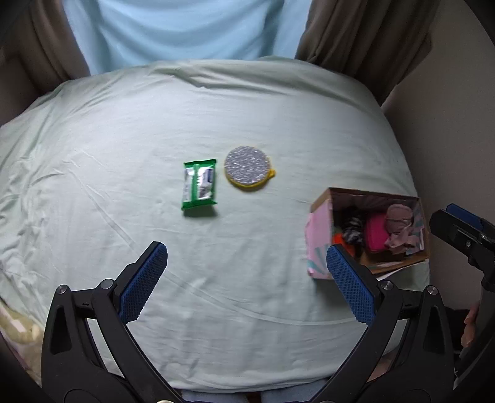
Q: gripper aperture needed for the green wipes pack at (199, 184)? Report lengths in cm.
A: 7 centimeters
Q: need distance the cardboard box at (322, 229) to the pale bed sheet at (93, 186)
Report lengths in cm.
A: 53 centimeters
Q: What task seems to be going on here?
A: Probably picking up small items, perhaps to put them in a box
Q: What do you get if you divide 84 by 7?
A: Dividing 84 by 7 gives 12.
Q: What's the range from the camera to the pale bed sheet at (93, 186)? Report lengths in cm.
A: 36 centimeters
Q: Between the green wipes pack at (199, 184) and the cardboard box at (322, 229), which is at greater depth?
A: the green wipes pack
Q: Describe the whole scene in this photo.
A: A bed or mattress covered with a pale sheet is seen from above, with a small green packet and a round, sparkly silver item with a yellow edge lying near the middle. An open box of assorted small items sits to the right. Two black gripper arms with blue textured pads reach in from the bottom, and brown and blue fabric hangs at the top.
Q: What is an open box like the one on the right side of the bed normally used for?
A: It is normally used for holding and storing small items together.
